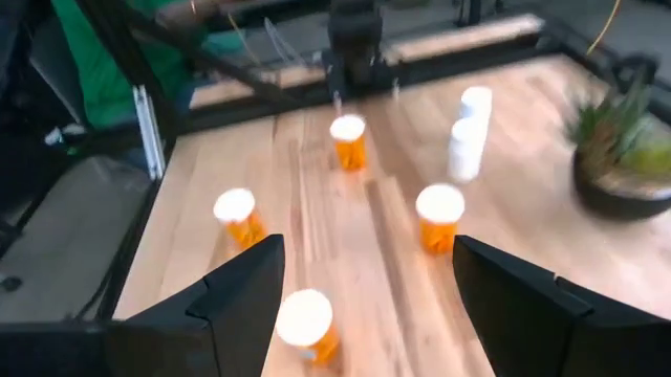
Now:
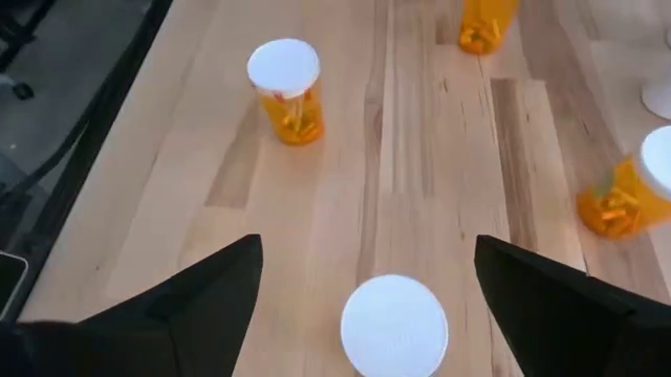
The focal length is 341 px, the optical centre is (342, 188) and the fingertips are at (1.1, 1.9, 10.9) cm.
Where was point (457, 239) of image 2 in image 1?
[354, 281]
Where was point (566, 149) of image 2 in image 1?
[412, 212]
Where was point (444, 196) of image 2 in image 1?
[343, 256]
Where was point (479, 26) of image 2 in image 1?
[351, 156]
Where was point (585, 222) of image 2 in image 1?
[426, 250]
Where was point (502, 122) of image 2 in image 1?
[374, 206]
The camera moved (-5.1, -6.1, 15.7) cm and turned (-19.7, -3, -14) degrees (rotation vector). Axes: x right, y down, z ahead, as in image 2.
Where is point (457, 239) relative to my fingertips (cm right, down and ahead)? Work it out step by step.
Same point in image 1: (354, 281)
Lens distortion: small
Without the rotation = (354, 281) rotated by (19.7, 3, 14) degrees = (363, 165)
Shift in x = 363 - 457 = -94 px
Pixels from centre = 363 - 342 = 21 px
Depth = (focal length * move right - pixels from centre * move ahead) / shift = (341 * (-5.1) - 21 * 15.7) / (-94) = (-1739.1 - 329.7) / (-94) = -2068.8 / (-94) = 22.0 cm
Right of the camera = (x - centre x) * depth / focal length = (457 - 342) * 22.0 / 341 = 7.4 cm
Down from the camera = (y - centre y) * depth / focal length = (239 - 188) * 22.0 / 341 = 3.3 cm
Offset = (right, down, depth) - fingertips = (7.4, 3.3, 22.0) - (1.1, 1.9, 10.9) = (6.3, 1.4, 11.1) cm
If I closed now, would that point be between the fingertips? no
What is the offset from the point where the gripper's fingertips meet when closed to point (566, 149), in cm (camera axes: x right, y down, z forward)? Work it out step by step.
Same point in image 1: (412, 212)
Lens distortion: small
Without the rotation = (412, 212) rotated by (19.7, 3, 14) degrees = (439, 113)
Shift in x = 439 - 566 = -127 px
Pixels from centre = 439 - 342 = 97 px
Depth = (focal length * move right - pixels from centre * move ahead) / shift = (341 * (-5.1) - 97 * 15.7) / (-127) = (-1739.1 - 1522.9) / (-127) = -3262 / (-127) = 25.7 cm
Right of the camera ≈ 17.1 cm
Down from the camera ≈ -3.0 cm
Offset = (right, down, depth) - fingertips = (17.1, -3.0, 25.7) - (1.1, 1.9, 10.9) = (16.0, -4.9, 14.8) cm
If I closed now, would that point be between the fingertips? no
